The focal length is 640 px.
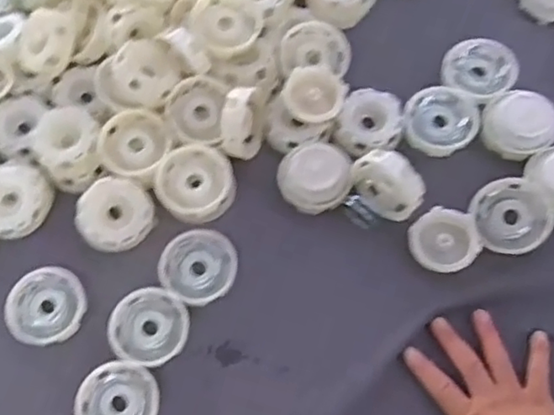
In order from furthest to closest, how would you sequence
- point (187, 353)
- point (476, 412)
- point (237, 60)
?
point (237, 60)
point (187, 353)
point (476, 412)

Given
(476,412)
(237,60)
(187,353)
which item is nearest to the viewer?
(476,412)

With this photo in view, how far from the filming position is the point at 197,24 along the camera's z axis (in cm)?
57.3

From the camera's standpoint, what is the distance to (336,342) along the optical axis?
507 mm

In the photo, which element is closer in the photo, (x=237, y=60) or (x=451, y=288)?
(x=451, y=288)

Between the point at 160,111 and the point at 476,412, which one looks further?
the point at 160,111

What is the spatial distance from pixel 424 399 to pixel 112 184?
301mm

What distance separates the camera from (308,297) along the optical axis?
0.520 meters

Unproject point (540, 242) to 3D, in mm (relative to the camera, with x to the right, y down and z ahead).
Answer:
(204, 27, 507)

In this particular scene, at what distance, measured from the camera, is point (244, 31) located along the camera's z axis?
1.899ft

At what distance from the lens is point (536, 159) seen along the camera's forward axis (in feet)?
1.759

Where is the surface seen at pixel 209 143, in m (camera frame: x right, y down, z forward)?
(-0.058, -0.055, 0.554)

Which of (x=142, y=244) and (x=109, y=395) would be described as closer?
(x=109, y=395)

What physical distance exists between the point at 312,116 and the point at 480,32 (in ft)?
0.649

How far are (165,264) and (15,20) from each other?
289mm

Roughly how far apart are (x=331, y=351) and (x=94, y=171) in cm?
25.2

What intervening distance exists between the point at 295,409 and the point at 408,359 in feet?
0.313

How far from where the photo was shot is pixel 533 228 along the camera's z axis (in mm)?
510

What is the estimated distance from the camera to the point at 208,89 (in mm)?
568

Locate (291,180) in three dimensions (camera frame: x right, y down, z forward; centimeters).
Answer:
(1.2, -2.3, 53.7)

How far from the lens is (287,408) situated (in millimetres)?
500

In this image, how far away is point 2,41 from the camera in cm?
59.7

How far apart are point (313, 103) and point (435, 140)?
11.1 centimetres
